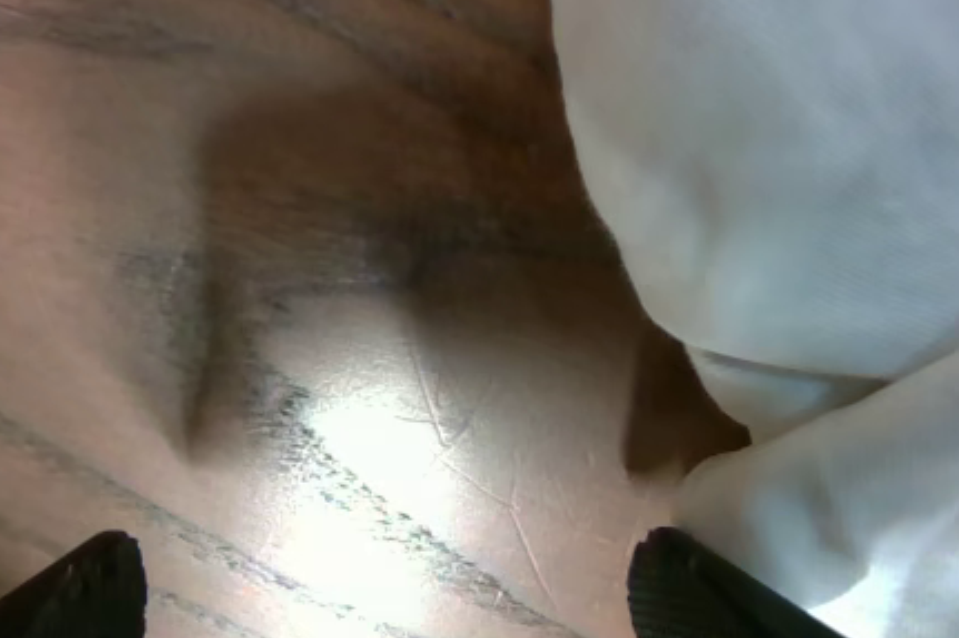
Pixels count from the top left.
(1) What left-right and up-down translation of the end effector aligns it with the white fabric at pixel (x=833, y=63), leaving depth alone, in millimeters? Digits only. Count right and up as positive.
Solution: +52, +62
